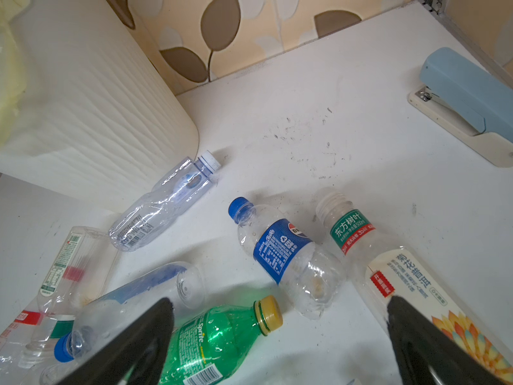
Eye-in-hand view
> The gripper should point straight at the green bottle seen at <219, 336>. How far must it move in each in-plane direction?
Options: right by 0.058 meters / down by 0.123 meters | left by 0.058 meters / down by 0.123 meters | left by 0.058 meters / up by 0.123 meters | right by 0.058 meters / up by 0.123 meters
left by 0.058 meters / down by 0.123 meters
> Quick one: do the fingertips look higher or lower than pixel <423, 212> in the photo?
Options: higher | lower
lower
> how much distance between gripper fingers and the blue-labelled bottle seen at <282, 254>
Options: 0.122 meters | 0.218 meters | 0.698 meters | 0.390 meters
0.122 meters
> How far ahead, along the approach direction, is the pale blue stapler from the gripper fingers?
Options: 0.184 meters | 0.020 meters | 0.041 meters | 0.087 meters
0.184 meters
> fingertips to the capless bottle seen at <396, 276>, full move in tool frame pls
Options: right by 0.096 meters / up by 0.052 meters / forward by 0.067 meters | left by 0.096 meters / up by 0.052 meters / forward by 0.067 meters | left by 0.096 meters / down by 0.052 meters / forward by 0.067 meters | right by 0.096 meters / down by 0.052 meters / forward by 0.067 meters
right by 0.096 meters / down by 0.052 meters / forward by 0.067 meters
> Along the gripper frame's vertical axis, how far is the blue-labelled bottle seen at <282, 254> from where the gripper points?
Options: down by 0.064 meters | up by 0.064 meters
down by 0.064 meters
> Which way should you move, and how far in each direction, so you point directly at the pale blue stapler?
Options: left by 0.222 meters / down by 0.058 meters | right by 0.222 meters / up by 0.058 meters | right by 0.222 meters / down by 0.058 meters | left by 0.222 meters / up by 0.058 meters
right by 0.222 meters / up by 0.058 meters
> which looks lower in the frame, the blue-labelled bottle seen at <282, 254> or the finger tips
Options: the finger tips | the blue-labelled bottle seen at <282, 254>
the finger tips
